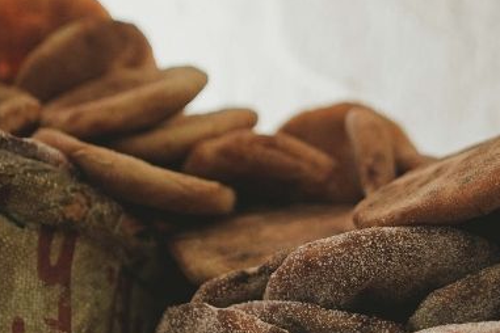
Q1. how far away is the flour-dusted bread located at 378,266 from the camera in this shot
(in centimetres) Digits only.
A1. 88.9

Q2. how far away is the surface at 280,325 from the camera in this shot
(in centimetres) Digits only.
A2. 88.7

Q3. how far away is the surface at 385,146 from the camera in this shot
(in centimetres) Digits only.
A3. 112.0

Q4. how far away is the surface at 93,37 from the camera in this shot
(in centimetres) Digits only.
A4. 119.2

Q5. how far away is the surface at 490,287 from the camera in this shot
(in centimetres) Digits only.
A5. 88.2

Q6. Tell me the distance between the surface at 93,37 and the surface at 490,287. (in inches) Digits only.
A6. 18.2

